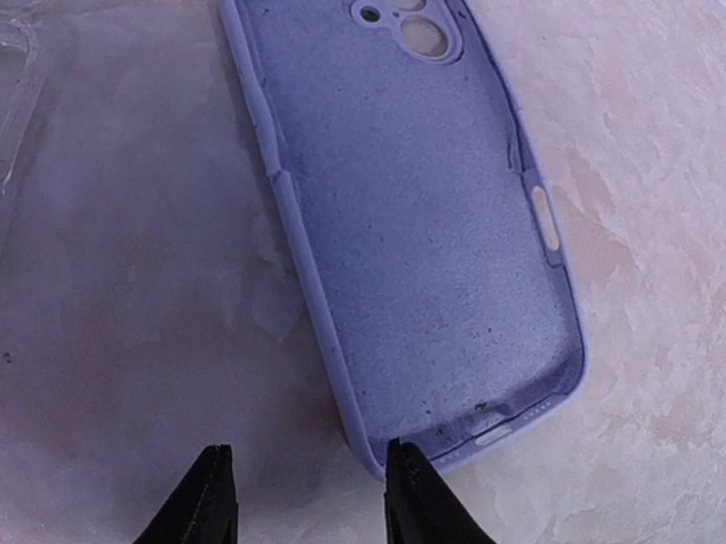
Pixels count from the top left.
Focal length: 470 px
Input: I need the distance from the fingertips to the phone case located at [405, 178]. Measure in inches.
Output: 3.0 inches
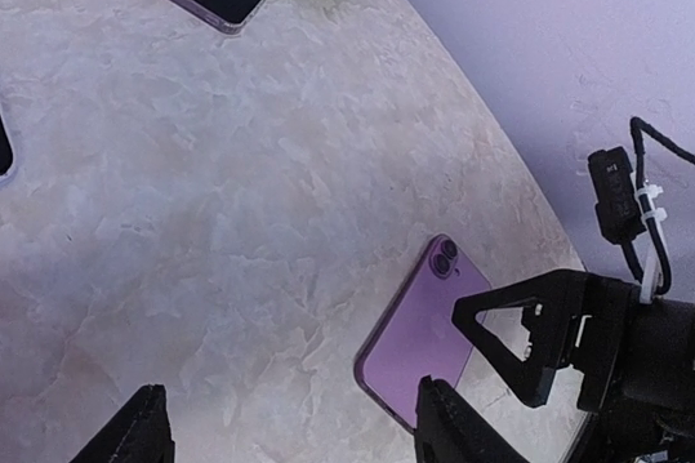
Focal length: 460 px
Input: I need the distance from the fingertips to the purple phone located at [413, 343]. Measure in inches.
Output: 7.8 inches
